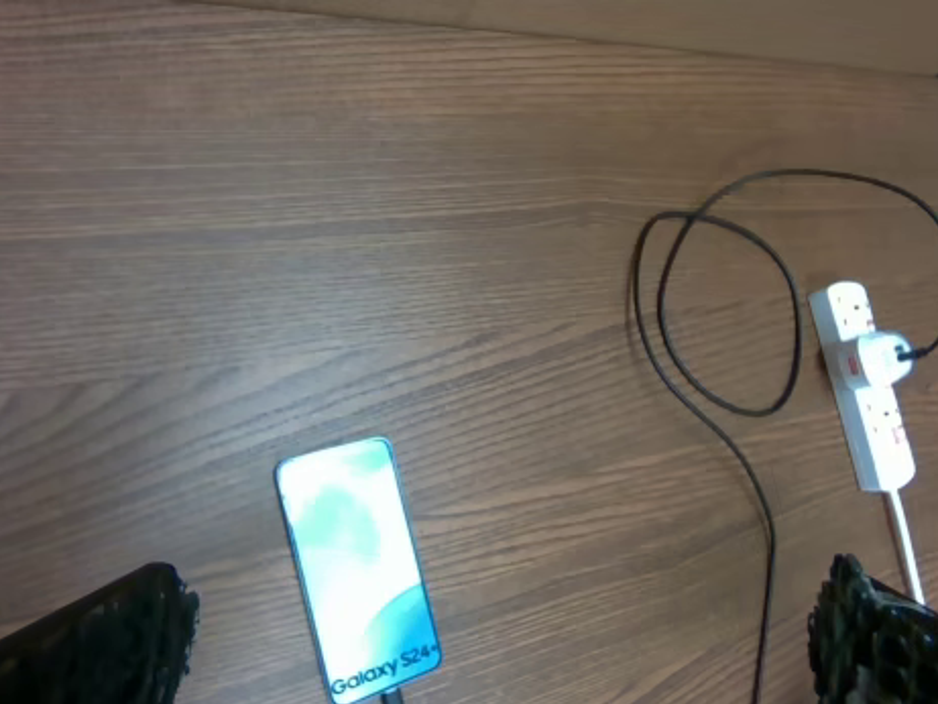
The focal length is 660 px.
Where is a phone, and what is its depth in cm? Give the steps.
Position in the image: (336, 485)
Edge pixels: (329, 448), (388, 689)
Size in the image = √((388 − 329)² + (689 − 448)²) = 248 px
Actual size ≈ 15.9 cm
Depth = focal length × actual size ÷ size in the image = 660 × 15.9 ÷ 248 = 42.3 cm
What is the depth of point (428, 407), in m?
0.47
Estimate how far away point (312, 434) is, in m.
0.44
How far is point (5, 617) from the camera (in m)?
0.35
